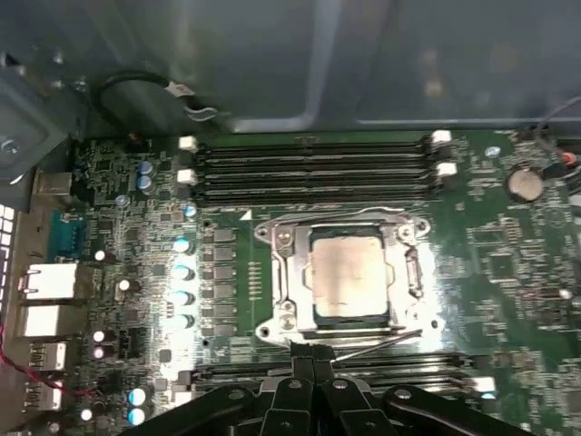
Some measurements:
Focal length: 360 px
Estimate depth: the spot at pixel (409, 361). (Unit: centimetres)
19.5 centimetres
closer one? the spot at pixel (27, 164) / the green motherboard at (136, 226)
the spot at pixel (27, 164)
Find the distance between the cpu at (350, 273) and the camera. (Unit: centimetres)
20.0 centimetres
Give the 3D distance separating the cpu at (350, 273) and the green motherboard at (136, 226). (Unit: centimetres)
12.7 centimetres
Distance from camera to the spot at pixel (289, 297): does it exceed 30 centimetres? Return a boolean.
false
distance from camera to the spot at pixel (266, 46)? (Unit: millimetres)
160 millimetres
